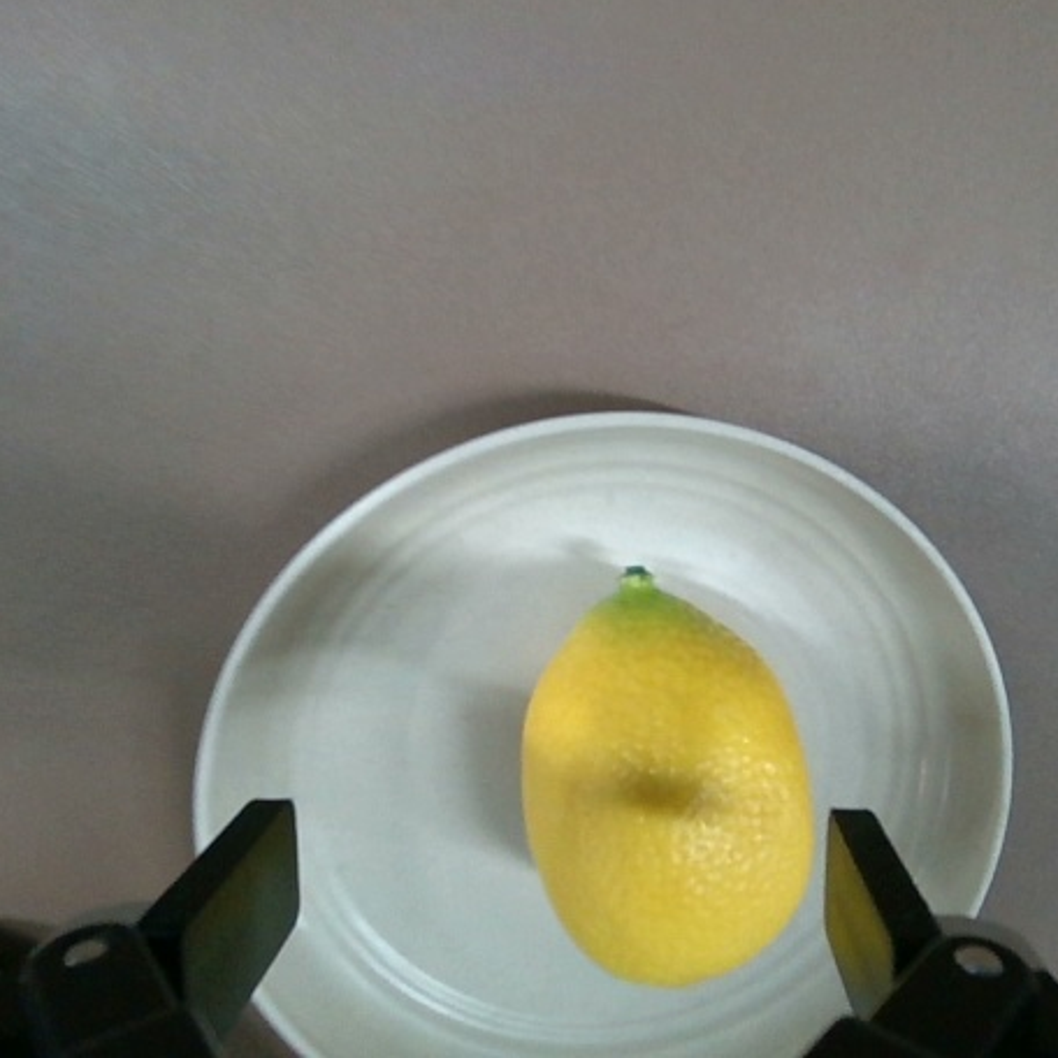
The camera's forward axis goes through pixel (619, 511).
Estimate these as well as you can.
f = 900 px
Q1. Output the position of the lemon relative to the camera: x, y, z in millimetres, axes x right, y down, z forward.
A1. (8, 50, 177)

